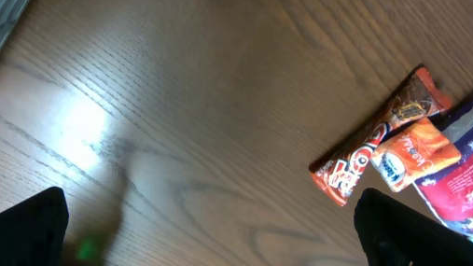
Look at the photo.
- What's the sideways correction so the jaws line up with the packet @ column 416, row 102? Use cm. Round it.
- Right: 22 centimeters.
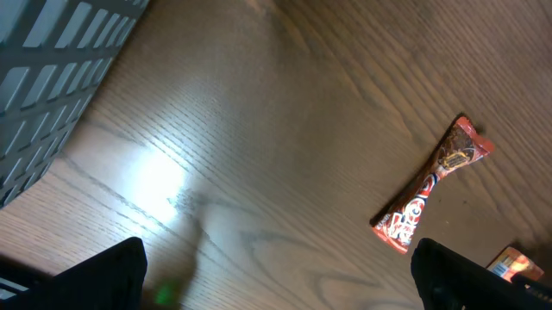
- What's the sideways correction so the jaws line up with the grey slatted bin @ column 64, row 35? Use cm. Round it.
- Left: 12 centimeters.
